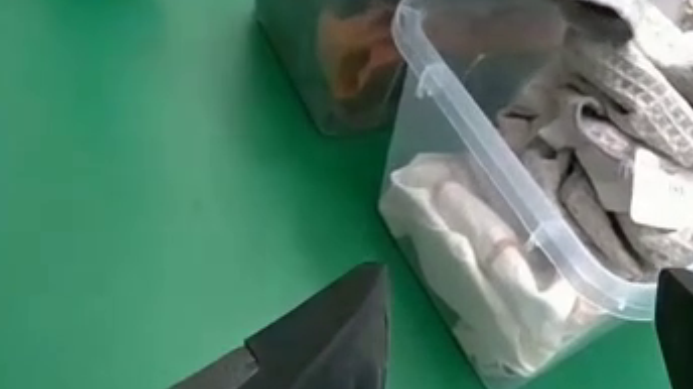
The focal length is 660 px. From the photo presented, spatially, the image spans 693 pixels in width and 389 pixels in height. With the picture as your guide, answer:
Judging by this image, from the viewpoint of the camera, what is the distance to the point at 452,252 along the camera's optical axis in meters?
0.26

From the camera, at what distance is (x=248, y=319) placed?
319 millimetres

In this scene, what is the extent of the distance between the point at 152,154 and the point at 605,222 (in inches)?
9.42

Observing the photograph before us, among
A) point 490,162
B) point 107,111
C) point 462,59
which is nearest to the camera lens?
point 490,162

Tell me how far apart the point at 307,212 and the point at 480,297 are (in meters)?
0.14

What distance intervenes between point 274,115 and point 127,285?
13.1cm

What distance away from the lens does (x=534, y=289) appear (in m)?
0.22

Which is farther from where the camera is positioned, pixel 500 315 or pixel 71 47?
pixel 71 47

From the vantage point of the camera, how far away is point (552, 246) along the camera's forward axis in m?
0.18

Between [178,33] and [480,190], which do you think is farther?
[178,33]

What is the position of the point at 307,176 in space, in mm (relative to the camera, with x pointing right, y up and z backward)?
(-20, 10, -376)

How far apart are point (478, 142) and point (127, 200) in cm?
20.6

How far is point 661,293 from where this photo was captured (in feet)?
0.33

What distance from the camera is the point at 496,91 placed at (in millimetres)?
303

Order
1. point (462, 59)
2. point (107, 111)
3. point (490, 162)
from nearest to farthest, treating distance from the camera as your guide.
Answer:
1. point (490, 162)
2. point (462, 59)
3. point (107, 111)

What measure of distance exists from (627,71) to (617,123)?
0.065 feet

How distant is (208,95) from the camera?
40.1cm

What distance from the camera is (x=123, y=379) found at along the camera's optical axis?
0.29m

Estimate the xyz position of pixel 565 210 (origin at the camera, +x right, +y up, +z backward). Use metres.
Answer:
(0.086, -0.006, -0.248)

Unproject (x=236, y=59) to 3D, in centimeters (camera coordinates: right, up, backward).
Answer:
(-6.6, 8.4, -42.3)

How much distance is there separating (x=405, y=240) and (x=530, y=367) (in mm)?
88

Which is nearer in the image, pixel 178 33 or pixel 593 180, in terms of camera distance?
pixel 593 180

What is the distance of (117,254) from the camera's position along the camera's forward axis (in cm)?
32.8
